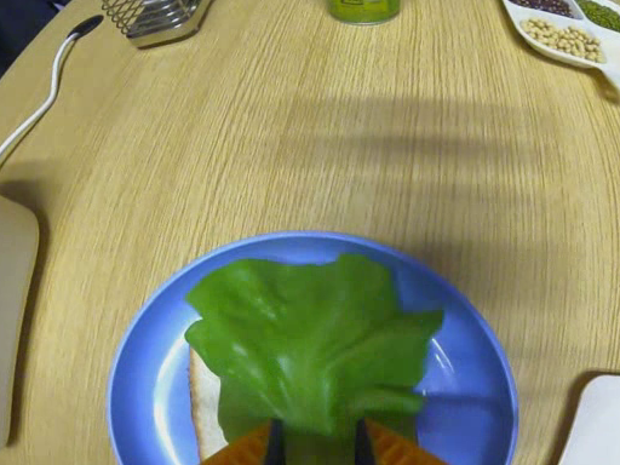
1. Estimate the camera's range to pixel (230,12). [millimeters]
338 millimeters
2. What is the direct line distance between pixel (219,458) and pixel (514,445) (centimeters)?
13.2 centimeters
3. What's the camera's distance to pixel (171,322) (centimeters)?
20.5 centimeters
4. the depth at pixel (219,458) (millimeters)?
110 millimeters
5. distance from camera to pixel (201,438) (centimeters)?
18.1 centimeters
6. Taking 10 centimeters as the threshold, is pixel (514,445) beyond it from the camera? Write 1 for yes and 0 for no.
1
